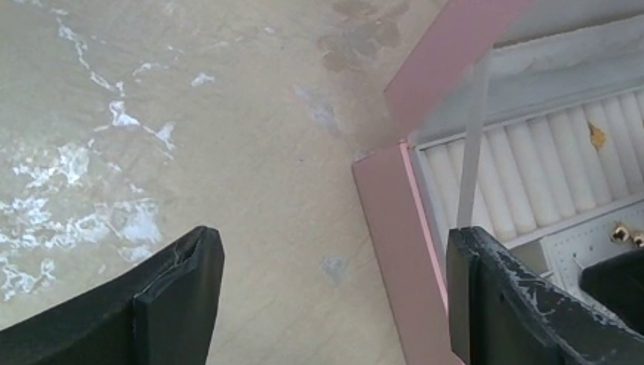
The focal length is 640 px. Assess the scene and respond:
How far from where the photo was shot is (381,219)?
365 mm

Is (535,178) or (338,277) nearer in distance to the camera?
(535,178)

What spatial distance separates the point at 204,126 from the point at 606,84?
23.3 centimetres

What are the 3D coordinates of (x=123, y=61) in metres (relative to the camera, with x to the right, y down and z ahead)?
(-0.110, -0.068, 0.361)

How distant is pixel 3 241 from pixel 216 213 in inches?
4.17

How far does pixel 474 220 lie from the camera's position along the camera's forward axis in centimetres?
32.7

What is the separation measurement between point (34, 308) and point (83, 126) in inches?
3.76

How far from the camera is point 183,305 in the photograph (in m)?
0.118

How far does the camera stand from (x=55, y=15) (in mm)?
354

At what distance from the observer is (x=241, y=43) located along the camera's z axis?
0.380 metres

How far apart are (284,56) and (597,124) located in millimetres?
192

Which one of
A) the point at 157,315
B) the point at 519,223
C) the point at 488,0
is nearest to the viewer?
the point at 157,315

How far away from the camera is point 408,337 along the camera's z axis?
1.215 ft

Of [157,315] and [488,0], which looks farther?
[488,0]

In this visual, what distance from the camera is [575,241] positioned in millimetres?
341

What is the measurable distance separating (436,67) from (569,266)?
144 millimetres

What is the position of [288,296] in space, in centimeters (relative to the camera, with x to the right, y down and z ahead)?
(-1.8, 6.4, 37.0)

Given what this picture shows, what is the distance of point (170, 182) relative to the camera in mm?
361

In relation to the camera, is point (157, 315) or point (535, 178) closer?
point (157, 315)

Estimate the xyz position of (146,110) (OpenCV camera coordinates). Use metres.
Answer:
(-0.097, -0.041, 0.361)

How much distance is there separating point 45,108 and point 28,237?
0.068 meters

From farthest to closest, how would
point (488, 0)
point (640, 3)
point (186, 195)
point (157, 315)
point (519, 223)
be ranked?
point (186, 195), point (519, 223), point (640, 3), point (488, 0), point (157, 315)

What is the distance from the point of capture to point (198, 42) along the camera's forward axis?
0.374 m
